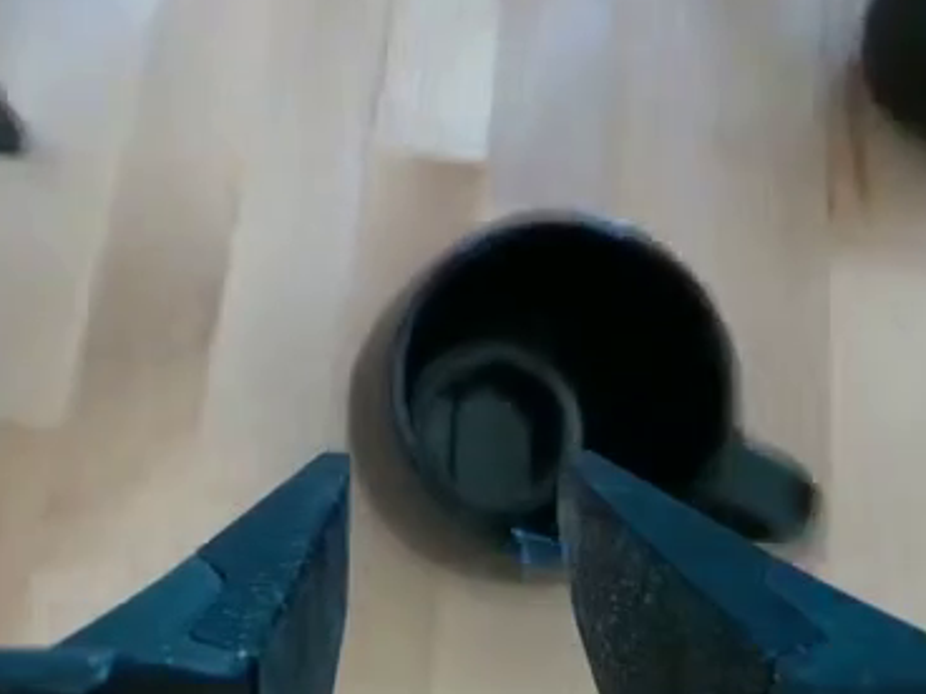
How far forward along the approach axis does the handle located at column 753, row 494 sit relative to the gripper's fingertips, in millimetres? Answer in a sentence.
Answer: The forward offset of the handle located at column 753, row 494 from the gripper's fingertips along the gripper's pointing direction is 99 mm.
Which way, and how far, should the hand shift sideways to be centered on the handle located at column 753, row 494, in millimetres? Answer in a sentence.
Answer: To line the gripper up with the handle located at column 753, row 494, it needs to move 93 mm right.
